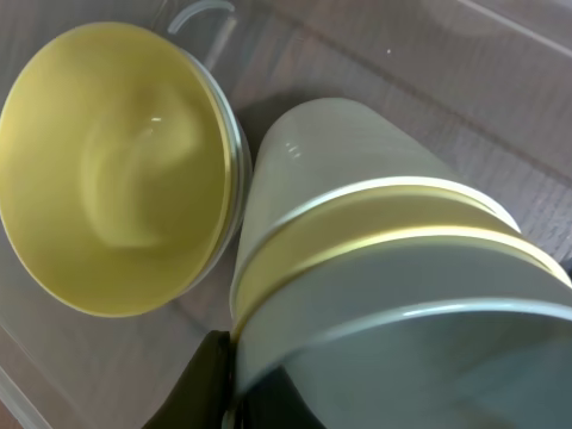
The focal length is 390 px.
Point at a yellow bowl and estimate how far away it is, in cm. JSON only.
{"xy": [112, 149], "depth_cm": 21.1}
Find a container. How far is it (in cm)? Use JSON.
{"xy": [493, 93], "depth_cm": 15.7}
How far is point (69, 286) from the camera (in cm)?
18.1
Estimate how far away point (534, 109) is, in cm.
15.2
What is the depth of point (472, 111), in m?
0.160
